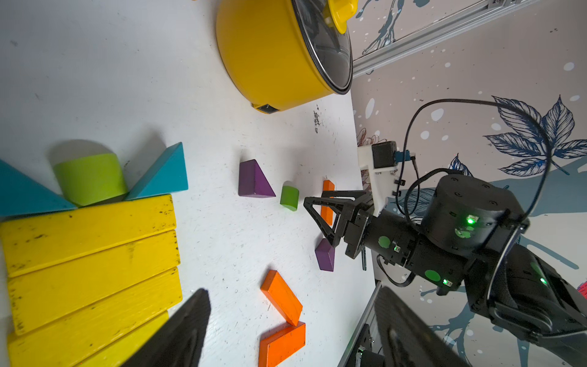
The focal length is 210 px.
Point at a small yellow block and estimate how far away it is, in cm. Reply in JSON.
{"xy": [62, 343], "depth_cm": 12.4}
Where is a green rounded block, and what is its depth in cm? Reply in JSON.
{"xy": [90, 177], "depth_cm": 14.1}
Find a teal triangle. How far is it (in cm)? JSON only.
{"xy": [164, 180], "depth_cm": 16.7}
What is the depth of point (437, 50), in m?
0.62
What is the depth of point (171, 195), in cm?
18.3
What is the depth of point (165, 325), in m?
0.07
